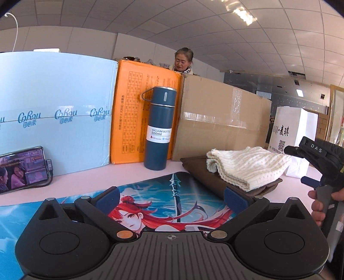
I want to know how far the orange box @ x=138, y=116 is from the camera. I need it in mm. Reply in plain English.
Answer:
In this image, the depth of the orange box @ x=138, y=116 is roughly 436 millimeters.
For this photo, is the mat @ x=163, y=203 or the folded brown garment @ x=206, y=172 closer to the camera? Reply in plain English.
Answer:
Comparing how far the mat @ x=163, y=203 and the folded brown garment @ x=206, y=172 are from the camera, the nearer is the mat.
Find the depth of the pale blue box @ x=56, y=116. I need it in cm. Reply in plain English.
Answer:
In this image, the depth of the pale blue box @ x=56, y=116 is roughly 27.1 centimeters.
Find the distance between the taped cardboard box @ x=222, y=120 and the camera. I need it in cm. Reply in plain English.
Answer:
Seen from the camera, the taped cardboard box @ x=222, y=120 lies at a depth of 52.6 centimeters.
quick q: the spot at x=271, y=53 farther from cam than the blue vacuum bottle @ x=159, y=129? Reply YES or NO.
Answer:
YES.
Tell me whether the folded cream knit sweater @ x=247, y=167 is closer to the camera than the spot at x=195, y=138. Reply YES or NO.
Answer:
YES.
